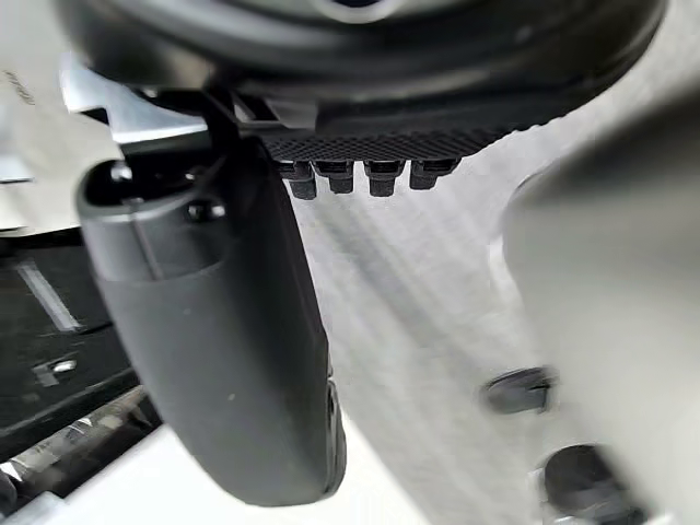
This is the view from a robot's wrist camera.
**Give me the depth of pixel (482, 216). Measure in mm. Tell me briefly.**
From where the picture was taken, pixel (482, 216) is about 623 mm away.

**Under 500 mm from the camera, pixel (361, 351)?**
no

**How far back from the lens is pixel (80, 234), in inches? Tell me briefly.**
Pixel (80, 234) is at a depth of 9.4 in.

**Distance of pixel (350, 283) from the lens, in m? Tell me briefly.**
Measured from the camera, pixel (350, 283) is 0.757 m away.

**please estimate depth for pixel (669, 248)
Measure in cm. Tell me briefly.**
From where the picture was taken, pixel (669, 248) is about 13.3 cm away.

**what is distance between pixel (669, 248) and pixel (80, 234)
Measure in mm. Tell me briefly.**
The segment joining pixel (669, 248) and pixel (80, 234) has a length of 343 mm.

